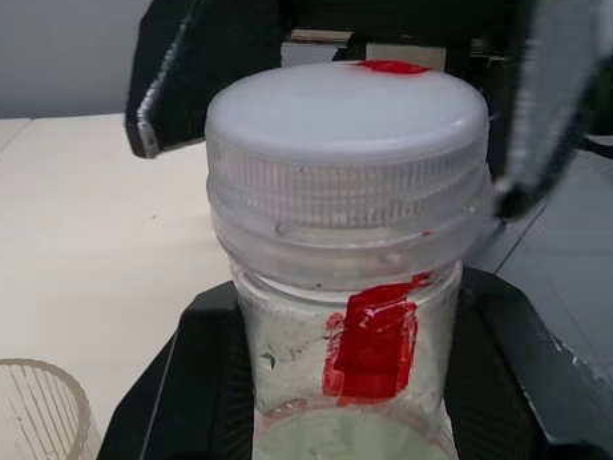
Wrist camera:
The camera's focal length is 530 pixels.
Could you estimate how far the surface at (450, 12) is from the camera? About 4.3 inches from the camera.
How far do you reckon the surface at (371, 190) is from the surface at (388, 56)? It comes to 2.8 inches.
Could you estimate how far the surface at (371, 190) is from the camera? 2.2 inches.
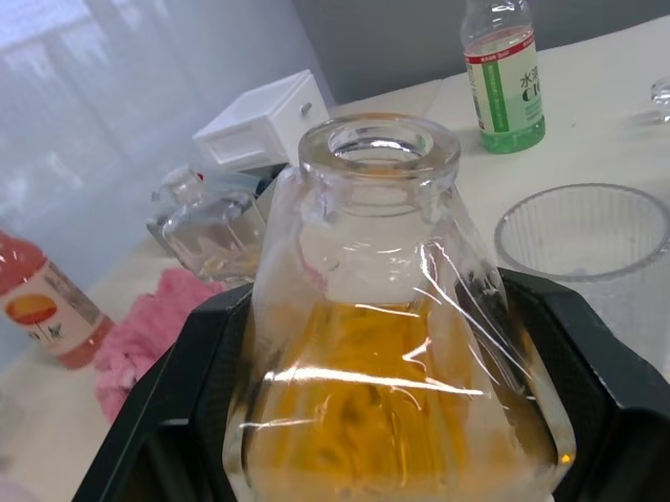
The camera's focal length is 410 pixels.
Could you estimate how far the surface at (418, 401) is from the camera? About 2.8 inches from the camera.
How far do you reckon the surface at (182, 304) is from the surface at (596, 187)? It comes to 12.7 inches.
Could you estimate how far the surface at (66, 35) is from the camera? 26.3 inches.
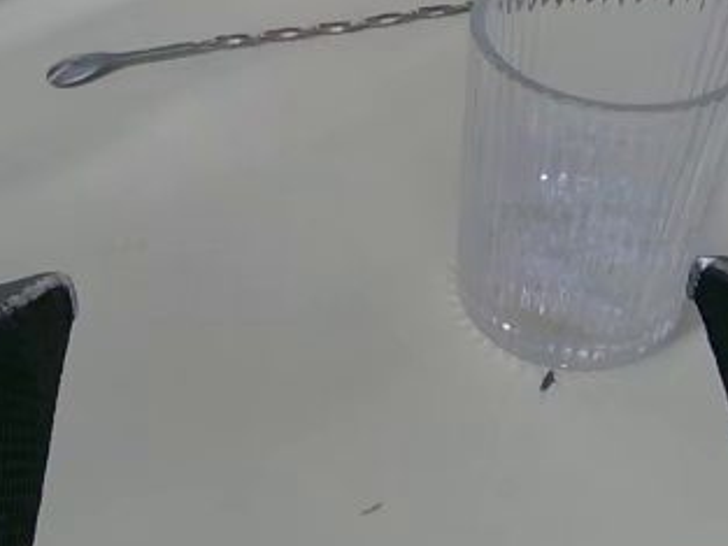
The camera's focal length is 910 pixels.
Could you estimate how far the surface at (719, 147) is from the camera? About 8.4 inches from the camera.
How far do you reckon the surface at (45, 68) is from the surface at (391, 66)? It comes to 5.6 inches.
Could you estimate how far the surface at (45, 68) is from the camera? 14.4 inches.
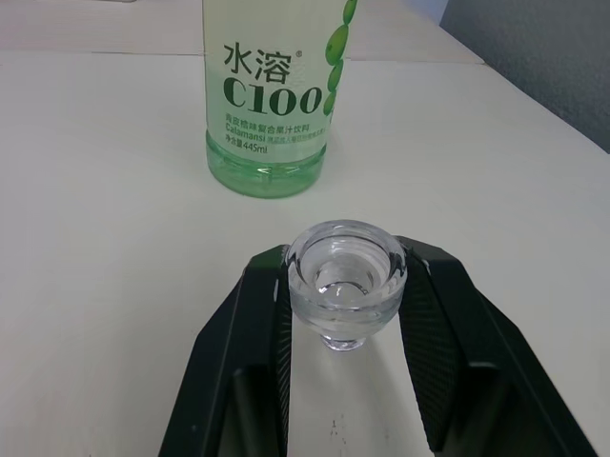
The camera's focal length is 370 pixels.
Could you estimate how far the surface at (467, 63) is from the camera? About 14.5 inches from the camera.
How far do you reckon the surface at (529, 353) is from the surface at (340, 195)? It comes to 5.5 inches.
Could you estimate how far the surface at (305, 136) is from the camera? 6.8 inches.
